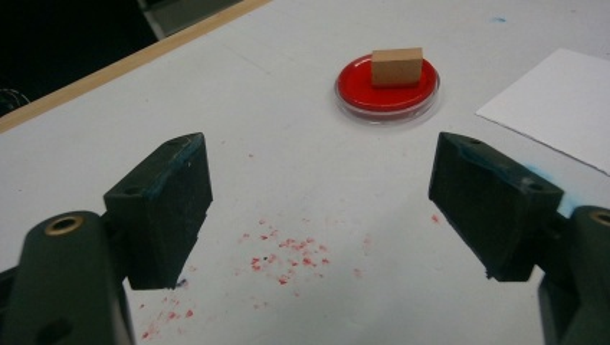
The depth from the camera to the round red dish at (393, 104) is 22.5 centimeters.
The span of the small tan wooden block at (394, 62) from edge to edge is 3.4 centimeters.
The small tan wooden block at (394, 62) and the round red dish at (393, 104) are 3.0 centimeters apart.
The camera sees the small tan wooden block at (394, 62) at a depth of 22.3 centimeters.
